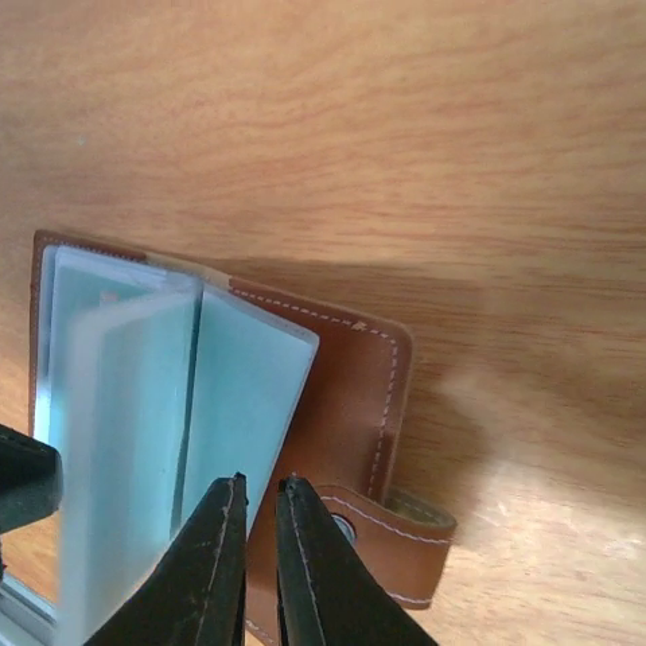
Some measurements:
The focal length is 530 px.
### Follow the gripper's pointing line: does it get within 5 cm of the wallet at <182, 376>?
Yep

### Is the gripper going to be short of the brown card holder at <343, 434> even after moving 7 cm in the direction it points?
Nope

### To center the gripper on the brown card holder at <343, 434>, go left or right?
Right

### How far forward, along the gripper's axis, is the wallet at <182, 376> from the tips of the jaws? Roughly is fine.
Approx. 6 cm

